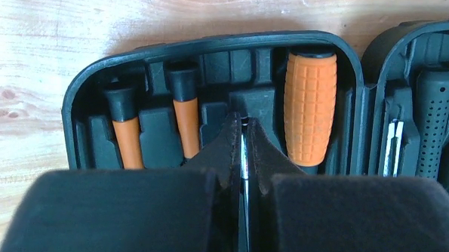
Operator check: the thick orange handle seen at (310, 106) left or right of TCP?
right
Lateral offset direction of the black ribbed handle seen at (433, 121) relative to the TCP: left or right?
right
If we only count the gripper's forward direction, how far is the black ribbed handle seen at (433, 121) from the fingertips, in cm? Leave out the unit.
1.5
